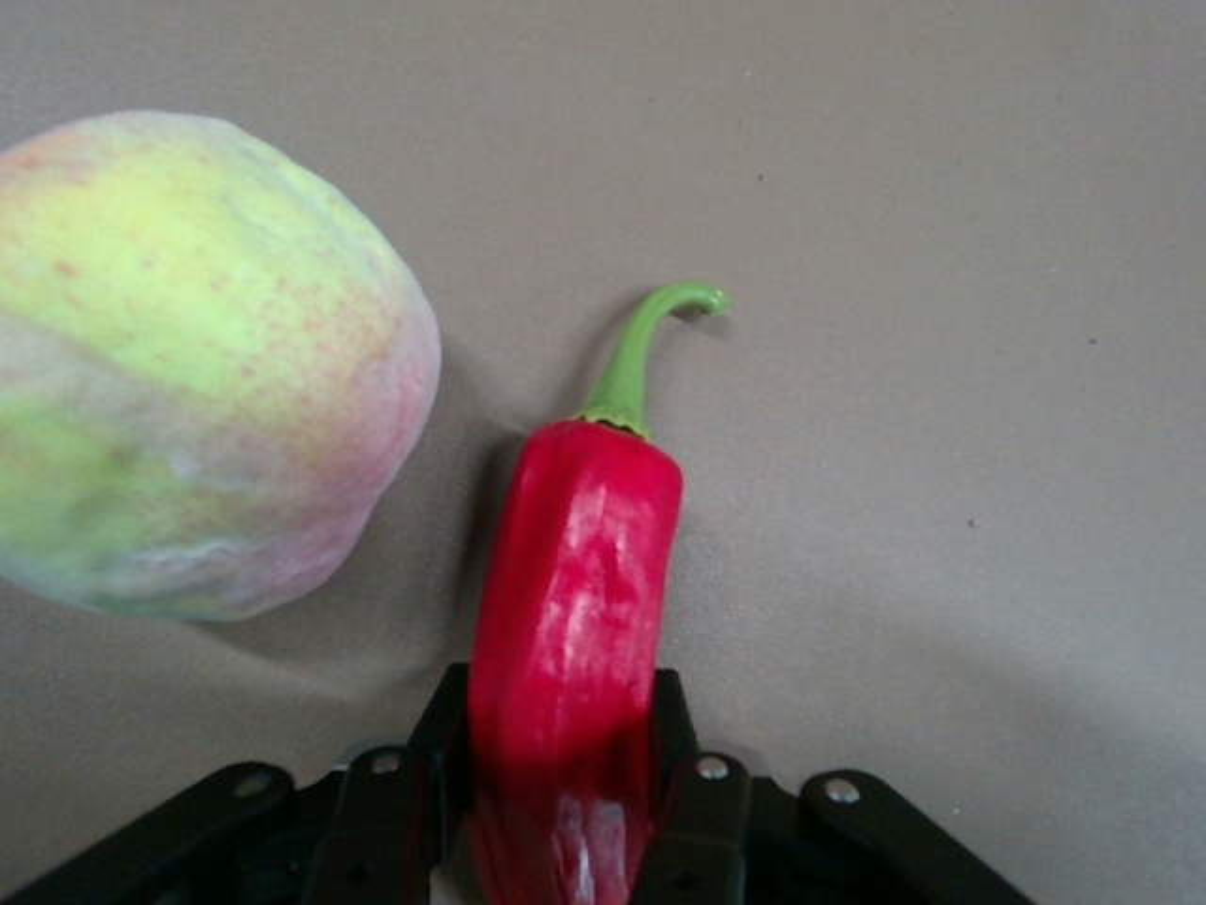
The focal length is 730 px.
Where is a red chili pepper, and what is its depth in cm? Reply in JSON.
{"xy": [562, 668], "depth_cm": 13.0}
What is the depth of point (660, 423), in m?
0.176
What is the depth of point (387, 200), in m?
0.166
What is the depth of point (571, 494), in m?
0.135
